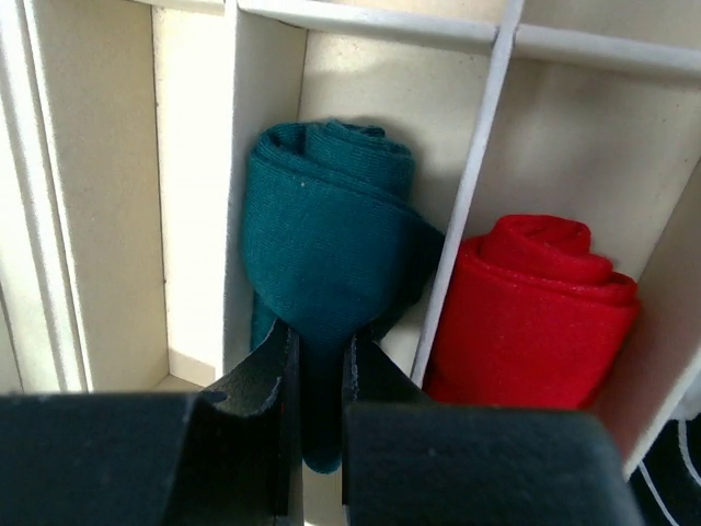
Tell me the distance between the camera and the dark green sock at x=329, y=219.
10.4 centimeters
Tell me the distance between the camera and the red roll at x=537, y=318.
9.8 centimeters
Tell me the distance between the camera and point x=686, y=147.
11.2 centimeters
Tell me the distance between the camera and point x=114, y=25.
13.0 centimeters
